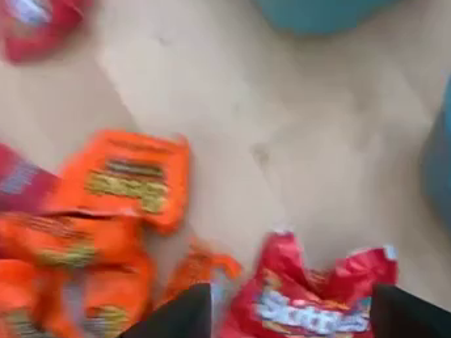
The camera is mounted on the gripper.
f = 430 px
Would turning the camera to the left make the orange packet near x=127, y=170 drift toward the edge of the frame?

no

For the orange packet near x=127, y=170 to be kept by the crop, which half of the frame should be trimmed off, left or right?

right

